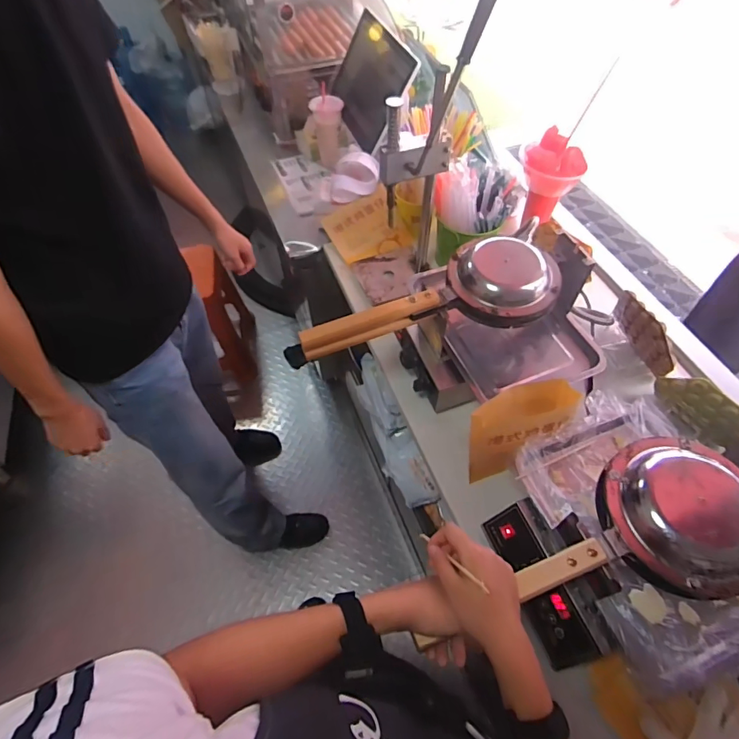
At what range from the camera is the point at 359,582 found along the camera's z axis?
1437mm

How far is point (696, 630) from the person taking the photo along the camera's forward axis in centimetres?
59.7

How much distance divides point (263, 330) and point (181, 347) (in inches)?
40.67

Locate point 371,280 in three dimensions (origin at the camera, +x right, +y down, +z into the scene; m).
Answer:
(0.005, -0.211, 1.090)

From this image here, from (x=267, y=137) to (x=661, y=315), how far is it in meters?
1.40

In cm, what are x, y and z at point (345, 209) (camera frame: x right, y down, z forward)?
(-6.0, -40.3, 115.6)

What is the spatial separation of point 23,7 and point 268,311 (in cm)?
148.0

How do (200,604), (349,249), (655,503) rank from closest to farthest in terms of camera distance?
(655,503) → (349,249) → (200,604)

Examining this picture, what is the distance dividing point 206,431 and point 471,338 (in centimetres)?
60.4

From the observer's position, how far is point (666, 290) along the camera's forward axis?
8.103ft

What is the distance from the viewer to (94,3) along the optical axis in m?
0.67

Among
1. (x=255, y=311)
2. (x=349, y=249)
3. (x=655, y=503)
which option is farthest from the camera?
(x=255, y=311)

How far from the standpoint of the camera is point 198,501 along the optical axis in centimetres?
115.6

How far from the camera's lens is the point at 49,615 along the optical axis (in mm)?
1491

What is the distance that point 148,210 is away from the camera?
2.555 feet

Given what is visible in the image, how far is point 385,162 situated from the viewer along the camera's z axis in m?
0.85

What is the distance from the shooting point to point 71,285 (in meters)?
0.70

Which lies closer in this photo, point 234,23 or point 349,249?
point 349,249

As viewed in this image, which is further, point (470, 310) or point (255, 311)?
point (255, 311)

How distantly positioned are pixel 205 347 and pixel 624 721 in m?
1.03

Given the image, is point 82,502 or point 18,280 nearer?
point 18,280

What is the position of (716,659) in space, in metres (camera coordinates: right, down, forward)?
(0.439, 0.366, 0.579)

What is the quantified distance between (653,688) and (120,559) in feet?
5.23
